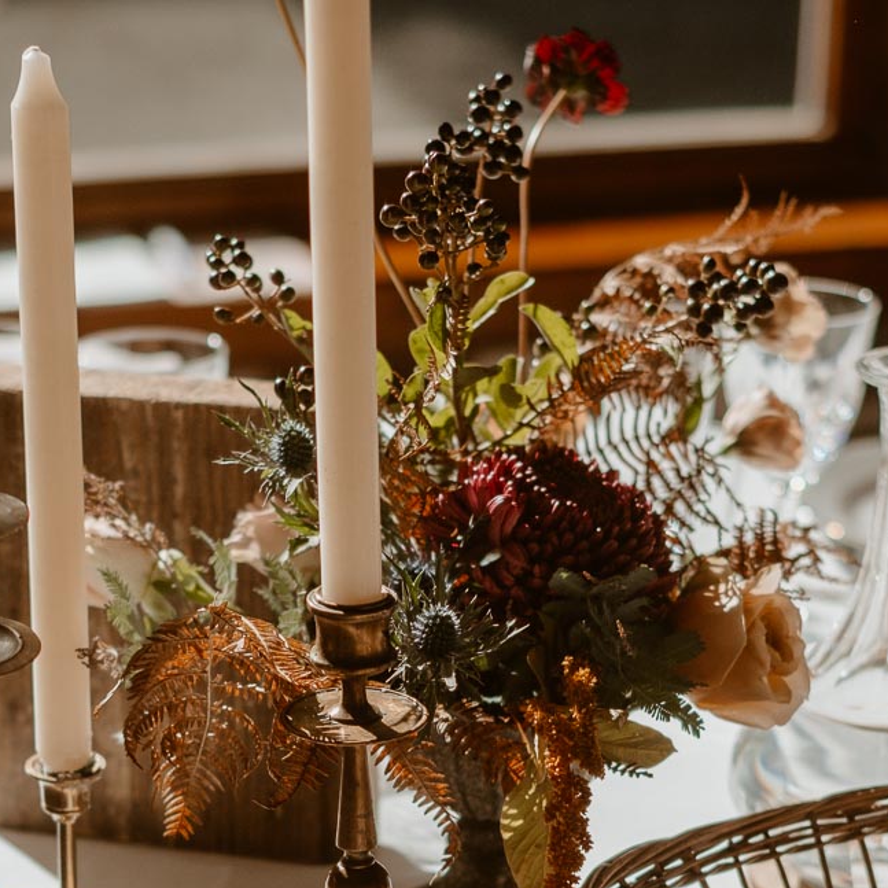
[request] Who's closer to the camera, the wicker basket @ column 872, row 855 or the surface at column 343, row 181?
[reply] surface at column 343, row 181
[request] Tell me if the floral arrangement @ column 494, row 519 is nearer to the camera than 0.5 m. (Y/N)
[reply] N
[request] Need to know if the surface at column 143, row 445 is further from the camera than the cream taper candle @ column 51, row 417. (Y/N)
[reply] Y
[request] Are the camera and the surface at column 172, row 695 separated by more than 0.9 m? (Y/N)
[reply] Y
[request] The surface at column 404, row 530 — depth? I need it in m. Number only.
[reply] 1.28
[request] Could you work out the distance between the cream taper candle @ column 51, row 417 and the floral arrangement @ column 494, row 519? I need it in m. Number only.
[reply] 0.17
